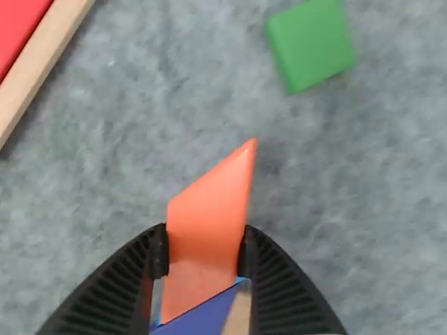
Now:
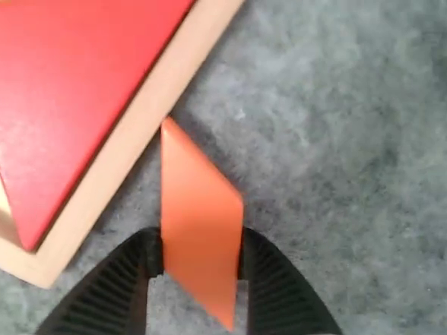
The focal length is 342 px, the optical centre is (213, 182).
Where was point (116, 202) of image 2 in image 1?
[18, 135]
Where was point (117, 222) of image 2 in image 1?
[20, 152]
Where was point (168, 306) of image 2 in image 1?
[69, 224]
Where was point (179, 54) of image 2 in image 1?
[57, 13]
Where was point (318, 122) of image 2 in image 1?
[171, 67]
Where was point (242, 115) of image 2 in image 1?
[114, 62]
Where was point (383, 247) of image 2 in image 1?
hidden
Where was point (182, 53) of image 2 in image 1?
[60, 12]
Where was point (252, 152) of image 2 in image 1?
[124, 91]
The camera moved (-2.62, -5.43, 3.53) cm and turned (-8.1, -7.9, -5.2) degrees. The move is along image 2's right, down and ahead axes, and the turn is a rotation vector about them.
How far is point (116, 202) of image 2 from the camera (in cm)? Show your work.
In image 1: (18, 135)
Lens distortion: small
Corrected for the turn = (18, 135) rotated by (8.1, 7.9, 5.2) degrees = (78, 74)
Parallax in y = 74 - 202 = -128 px
Pixels from centre = 74 - 182 = -108 px
Depth = (focal length * move down - pixels from centre * move ahead) / parallax = (342 * (-5.43) - (-108) * 3.53) / (-128) = (-1857.06 - (-381.24)) / (-128) = -1475.82 / (-128) = 11.5 cm
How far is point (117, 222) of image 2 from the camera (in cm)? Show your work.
In image 1: (20, 152)
Lens distortion: small
Corrected for the turn = (20, 152) rotated by (8.1, 7.9, 5.2) degrees = (80, 91)
Parallax in y = 91 - 222 = -131 px
Pixels from centre = 91 - 182 = -91 px
Depth = (focal length * move down - pixels from centre * move ahead) / parallax = (342 * (-5.43) - (-91) * 3.53) / (-131) = (-1857.06 - (-321.23)) / (-131) = -1535.83 / (-131) = 11.7 cm
